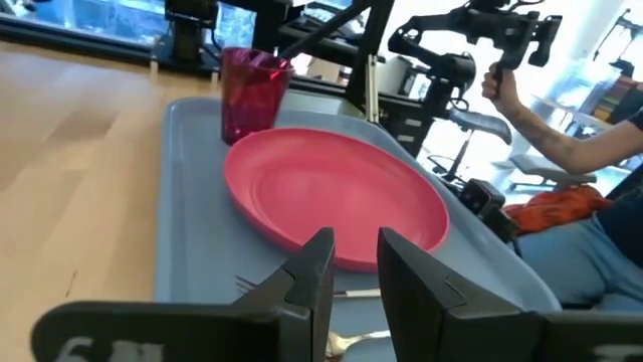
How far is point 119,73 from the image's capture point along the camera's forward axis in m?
0.517

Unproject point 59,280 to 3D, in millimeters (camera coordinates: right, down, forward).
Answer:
(-174, 63, 212)

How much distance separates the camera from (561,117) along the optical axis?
8.068 feet

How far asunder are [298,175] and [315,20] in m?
0.986

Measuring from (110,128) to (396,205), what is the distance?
1.148 ft

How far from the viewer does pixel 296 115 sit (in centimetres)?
53.5

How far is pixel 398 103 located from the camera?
749 mm

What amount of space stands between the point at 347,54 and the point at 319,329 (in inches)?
36.71

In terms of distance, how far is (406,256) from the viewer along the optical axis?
7.9cm

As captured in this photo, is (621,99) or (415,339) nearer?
(415,339)

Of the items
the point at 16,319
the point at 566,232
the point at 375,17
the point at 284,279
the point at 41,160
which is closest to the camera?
the point at 284,279

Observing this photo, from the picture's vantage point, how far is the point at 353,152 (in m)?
0.441

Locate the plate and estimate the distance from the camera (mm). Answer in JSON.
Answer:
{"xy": [337, 196], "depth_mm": 382}

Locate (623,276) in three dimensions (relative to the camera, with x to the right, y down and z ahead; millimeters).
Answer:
(627, 194, 675)

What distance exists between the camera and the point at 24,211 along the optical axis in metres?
0.249

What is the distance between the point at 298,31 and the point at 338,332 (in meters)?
0.990

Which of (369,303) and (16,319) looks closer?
(16,319)

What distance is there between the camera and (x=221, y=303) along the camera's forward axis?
22.9 centimetres
